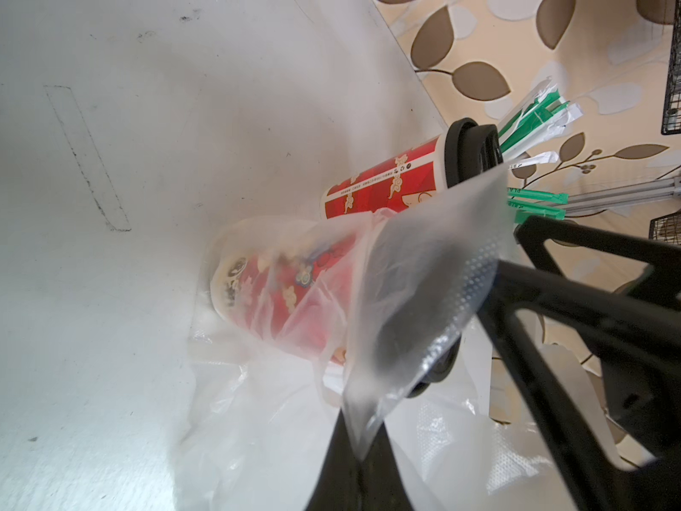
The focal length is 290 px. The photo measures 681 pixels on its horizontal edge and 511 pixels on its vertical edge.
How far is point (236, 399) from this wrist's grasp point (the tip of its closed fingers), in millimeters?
194

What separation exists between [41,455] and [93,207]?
0.454 feet

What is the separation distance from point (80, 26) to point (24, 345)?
7.53 inches

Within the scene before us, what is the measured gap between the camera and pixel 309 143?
12.86 inches

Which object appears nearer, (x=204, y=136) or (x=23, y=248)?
(x=23, y=248)

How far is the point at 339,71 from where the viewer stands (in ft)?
1.22

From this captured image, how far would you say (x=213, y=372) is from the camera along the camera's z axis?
24.0 cm

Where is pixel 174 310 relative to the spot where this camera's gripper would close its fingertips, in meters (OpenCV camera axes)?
(-0.131, -0.011, 0.129)

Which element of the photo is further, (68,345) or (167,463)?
(167,463)

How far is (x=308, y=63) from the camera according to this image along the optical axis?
335mm

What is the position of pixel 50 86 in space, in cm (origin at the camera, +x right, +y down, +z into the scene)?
(-17.7, -9.7, 18.8)

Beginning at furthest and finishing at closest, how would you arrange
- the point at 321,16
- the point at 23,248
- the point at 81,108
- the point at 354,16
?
the point at 354,16
the point at 321,16
the point at 81,108
the point at 23,248

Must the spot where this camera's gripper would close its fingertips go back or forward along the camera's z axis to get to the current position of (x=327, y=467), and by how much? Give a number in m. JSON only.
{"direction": "back", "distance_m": 0.027}

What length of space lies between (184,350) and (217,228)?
93 millimetres

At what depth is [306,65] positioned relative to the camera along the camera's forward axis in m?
0.33

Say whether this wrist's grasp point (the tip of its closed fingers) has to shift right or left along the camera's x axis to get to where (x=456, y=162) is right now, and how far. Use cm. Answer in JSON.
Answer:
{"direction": "right", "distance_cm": 7.9}

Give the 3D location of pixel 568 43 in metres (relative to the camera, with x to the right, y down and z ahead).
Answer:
(0.367, -0.319, 0.429)

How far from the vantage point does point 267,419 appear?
10.52 inches

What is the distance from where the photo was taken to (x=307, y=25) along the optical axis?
33.7cm

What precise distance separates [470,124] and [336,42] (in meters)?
0.24

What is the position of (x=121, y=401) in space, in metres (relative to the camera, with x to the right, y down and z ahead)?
(-0.144, 0.091, 0.199)

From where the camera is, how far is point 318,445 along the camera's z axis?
30.2 centimetres

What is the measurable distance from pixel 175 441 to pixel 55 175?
185mm

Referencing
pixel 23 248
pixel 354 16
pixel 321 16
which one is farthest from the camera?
pixel 354 16

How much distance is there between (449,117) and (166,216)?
0.58m

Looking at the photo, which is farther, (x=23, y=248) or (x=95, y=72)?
(x=95, y=72)

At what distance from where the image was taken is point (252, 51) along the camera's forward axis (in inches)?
11.22
